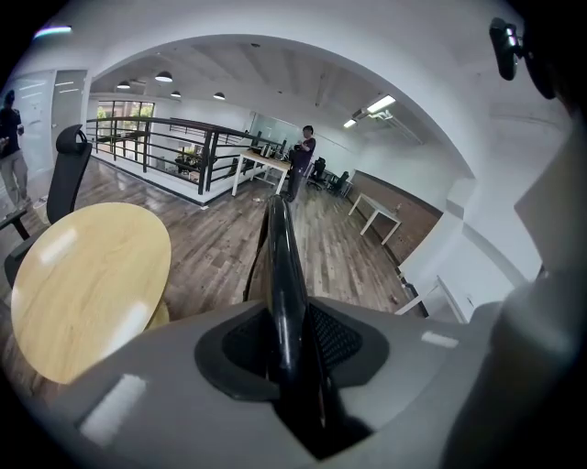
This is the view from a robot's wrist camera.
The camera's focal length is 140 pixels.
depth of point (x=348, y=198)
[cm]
585.4 centimeters
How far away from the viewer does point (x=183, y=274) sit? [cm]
91.2 centimeters
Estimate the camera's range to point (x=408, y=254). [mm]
2275 millimeters
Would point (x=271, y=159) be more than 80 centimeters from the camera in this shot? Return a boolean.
true
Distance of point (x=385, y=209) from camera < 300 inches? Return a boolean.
true
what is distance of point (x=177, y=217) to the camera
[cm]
133.7 centimeters
